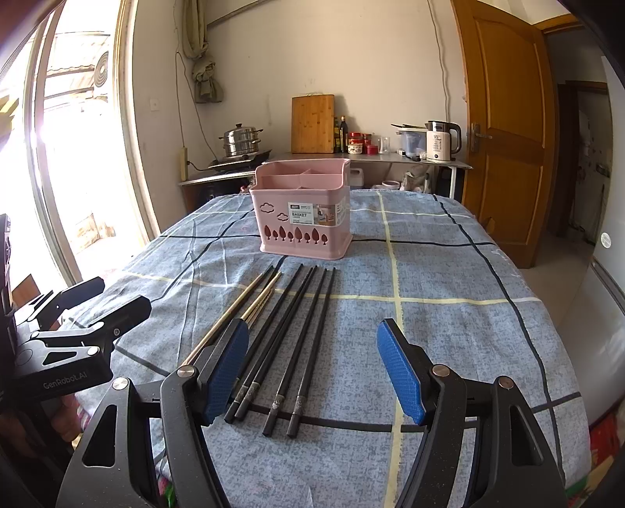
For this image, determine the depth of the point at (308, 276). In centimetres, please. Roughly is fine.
32 centimeters.
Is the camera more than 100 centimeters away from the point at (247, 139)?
Yes.
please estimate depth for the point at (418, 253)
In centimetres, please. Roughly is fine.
35 centimeters.
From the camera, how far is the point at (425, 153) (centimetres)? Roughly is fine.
118 centimeters.
